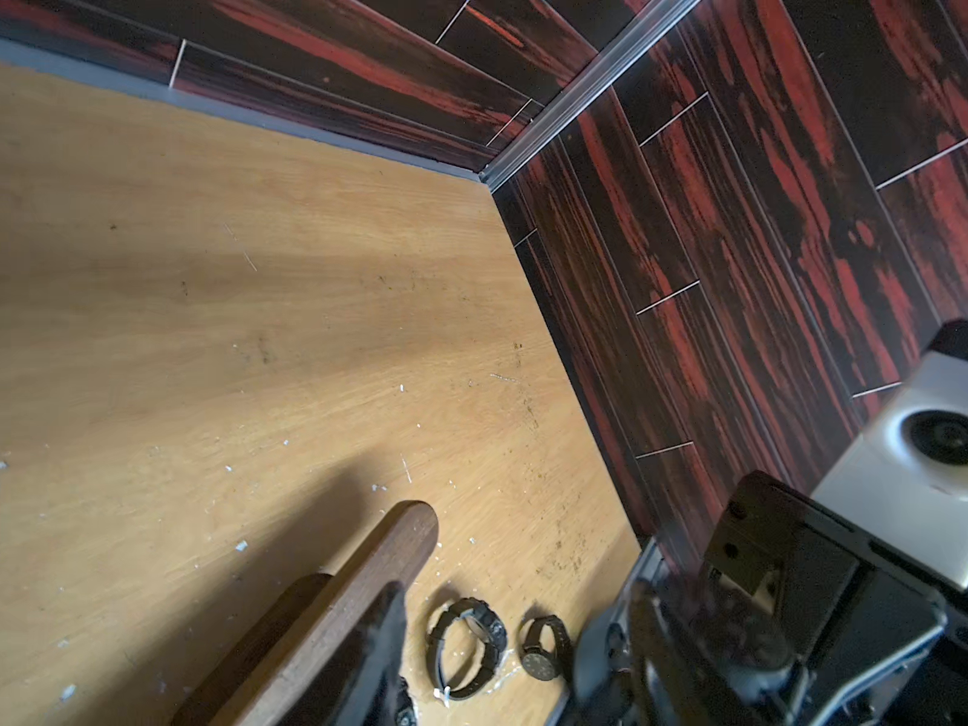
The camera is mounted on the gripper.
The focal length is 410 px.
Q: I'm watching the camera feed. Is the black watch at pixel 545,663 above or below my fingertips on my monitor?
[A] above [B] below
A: [B]
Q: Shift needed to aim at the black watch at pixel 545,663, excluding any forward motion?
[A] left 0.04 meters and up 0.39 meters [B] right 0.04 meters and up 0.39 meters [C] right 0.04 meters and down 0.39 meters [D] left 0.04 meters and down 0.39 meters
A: [C]
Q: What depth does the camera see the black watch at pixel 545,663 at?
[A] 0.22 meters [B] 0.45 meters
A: [B]
